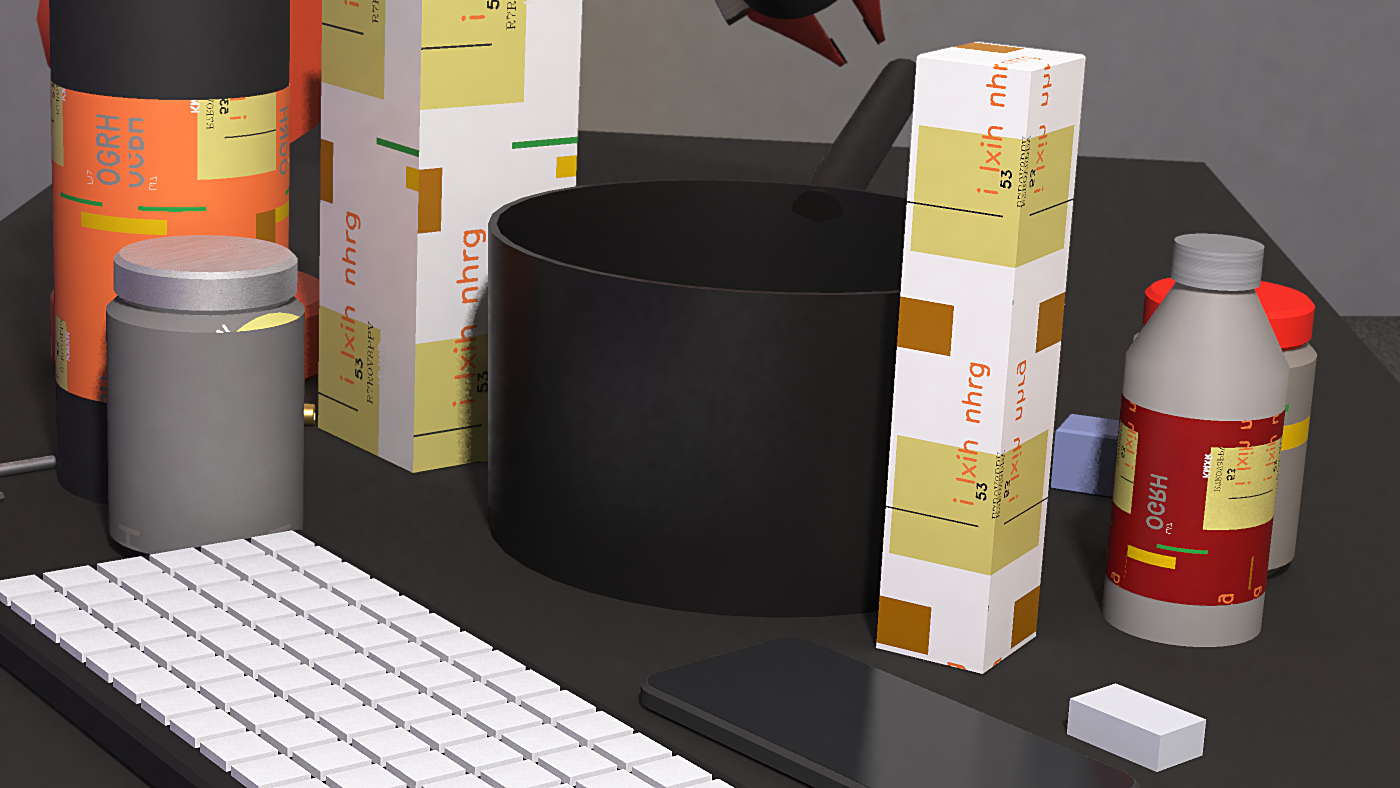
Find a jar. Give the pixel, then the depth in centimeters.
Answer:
(204,393), 91.0 centimeters

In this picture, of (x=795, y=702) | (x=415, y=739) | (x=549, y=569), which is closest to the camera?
(x=415, y=739)

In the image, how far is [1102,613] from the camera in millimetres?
932

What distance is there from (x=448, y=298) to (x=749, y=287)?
4.91 inches

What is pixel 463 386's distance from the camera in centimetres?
105.7

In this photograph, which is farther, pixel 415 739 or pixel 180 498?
pixel 180 498

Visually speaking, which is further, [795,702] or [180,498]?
[180,498]

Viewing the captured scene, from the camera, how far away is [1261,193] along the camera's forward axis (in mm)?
4602

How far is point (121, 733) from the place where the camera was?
2.507ft

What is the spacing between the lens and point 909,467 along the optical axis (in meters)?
0.866

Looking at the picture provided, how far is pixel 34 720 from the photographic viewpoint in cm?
79.6

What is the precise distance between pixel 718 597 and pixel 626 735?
5.89 inches

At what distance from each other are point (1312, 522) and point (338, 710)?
44.4 cm

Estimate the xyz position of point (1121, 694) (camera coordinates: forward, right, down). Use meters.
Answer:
(0.827, 0.131, 0.094)

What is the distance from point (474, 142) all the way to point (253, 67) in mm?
101

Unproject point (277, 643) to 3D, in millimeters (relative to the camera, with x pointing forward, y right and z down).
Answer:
(825, -131, 78)

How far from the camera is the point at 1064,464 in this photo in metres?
1.067

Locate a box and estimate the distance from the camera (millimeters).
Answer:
(978, 351), 845 millimeters

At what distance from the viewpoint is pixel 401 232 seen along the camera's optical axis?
1.035 m
